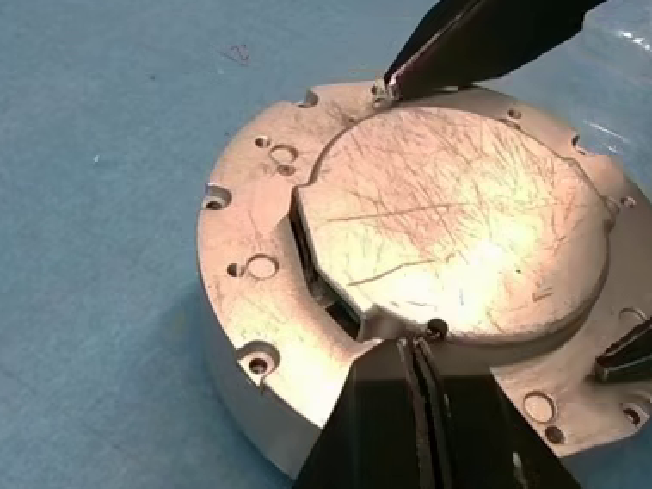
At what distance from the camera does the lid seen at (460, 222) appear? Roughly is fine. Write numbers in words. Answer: one hundred sixteen millimetres
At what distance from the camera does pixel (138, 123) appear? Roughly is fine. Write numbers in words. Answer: one hundred eighty-two millimetres
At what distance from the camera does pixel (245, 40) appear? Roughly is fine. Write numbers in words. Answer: two hundred fourteen millimetres
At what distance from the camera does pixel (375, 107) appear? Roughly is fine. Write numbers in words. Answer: one hundred forty-two millimetres
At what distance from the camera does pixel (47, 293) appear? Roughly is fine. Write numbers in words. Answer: one hundred forty-six millimetres
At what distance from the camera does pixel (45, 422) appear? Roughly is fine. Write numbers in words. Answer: one hundred twenty-eight millimetres
